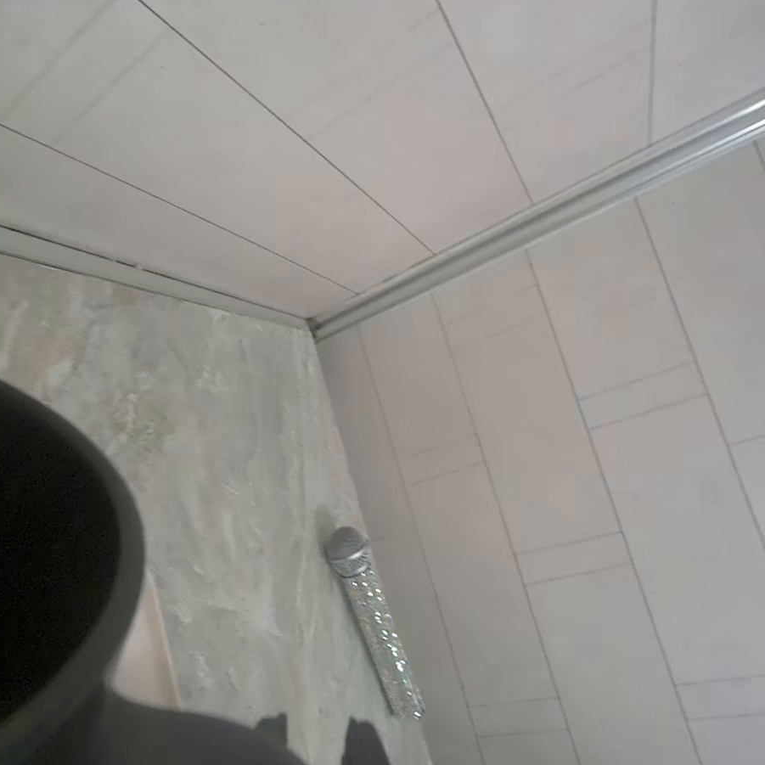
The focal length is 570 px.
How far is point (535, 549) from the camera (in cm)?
73.3
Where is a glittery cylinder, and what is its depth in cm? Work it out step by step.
Pixel: (350, 546)
Edges: (339, 528), (418, 717)
Apparent span = sqrt((418 - 339)^2 + (717 - 528)^2) = 205 px
Real span: about 23.7 cm
Distance = focal length * real span / apparent span = 570 * 23.7 / 205 = 65.9 cm
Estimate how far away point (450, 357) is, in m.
0.79
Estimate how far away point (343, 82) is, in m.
0.41
